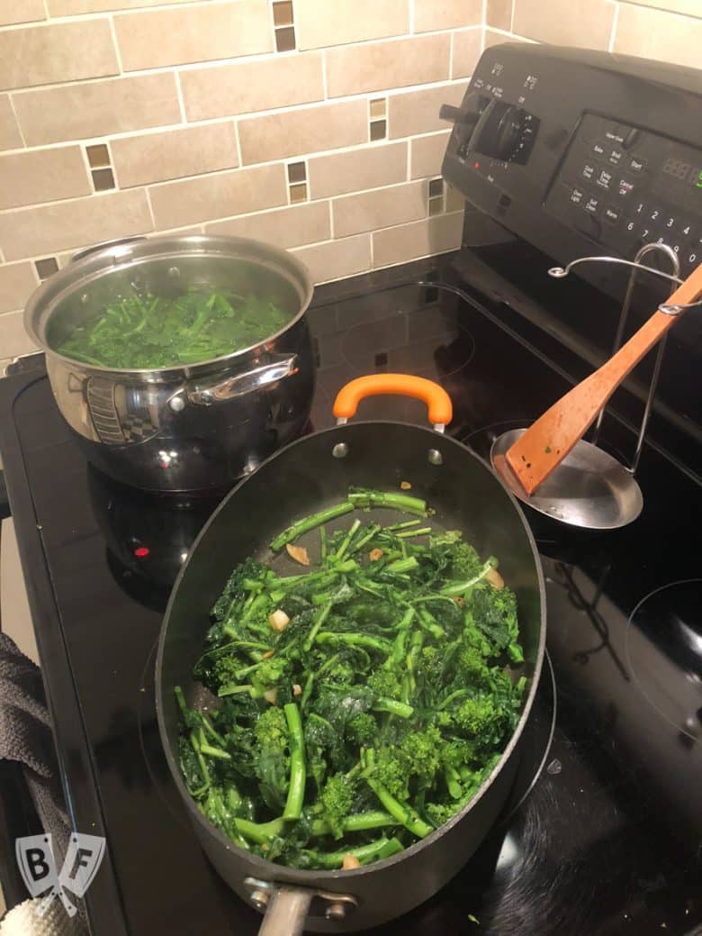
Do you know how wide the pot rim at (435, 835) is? 268 mm
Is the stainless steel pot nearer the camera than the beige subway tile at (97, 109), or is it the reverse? The stainless steel pot
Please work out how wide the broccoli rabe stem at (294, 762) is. 9 mm
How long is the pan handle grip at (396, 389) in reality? 94 mm
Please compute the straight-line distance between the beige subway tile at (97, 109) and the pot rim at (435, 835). 706 mm
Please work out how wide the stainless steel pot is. 239 mm
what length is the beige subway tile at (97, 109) 146 mm
